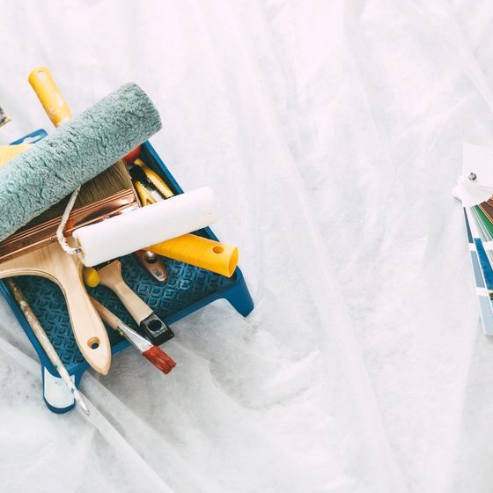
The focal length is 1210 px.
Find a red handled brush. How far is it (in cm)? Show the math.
Position in the image: (136, 339)
Opposite edges: (91, 301), (171, 369)
Apparent span = √((171 − 91)² + (369 − 301)²) = 105 px
Actual span ≈ 10.8 cm
Depth = focal length × actual span / apparent span = 1210 × 10.8 / 105 = 124.5 cm
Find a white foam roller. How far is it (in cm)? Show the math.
Position in the image: (146, 226)
Opposite edges: (81, 247), (215, 202)
Apparent span = √((215 − 81)² + (247 − 202)²) = 141 px
Actual span ≈ 14.5 cm
Depth = focal length × actual span / apparent span = 1210 × 14.5 / 141 = 124.4 cm
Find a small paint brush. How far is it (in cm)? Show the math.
Position in the image: (46, 343)
Opposite edges: (7, 278), (88, 414)
Apparent span = √((88 − 7)² + (414 − 278)²) = 158 px
Actual span ≈ 16.7 cm
Depth = focal length × actual span / apparent span = 1210 × 16.7 / 158 = 127.9 cm
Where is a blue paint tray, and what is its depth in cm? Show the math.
Position in the image: (151, 290)
Opposite edges: (14, 312), (241, 272)
Apparent span = √((241 − 14)² + (312 − 272)²) = 230 px
Actual span ≈ 24.9 cm
Depth = focal length × actual span / apparent span = 1210 × 24.9 / 230 = 131.0 cm
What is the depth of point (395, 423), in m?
1.312
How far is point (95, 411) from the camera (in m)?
1.318
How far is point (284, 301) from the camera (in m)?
1.369
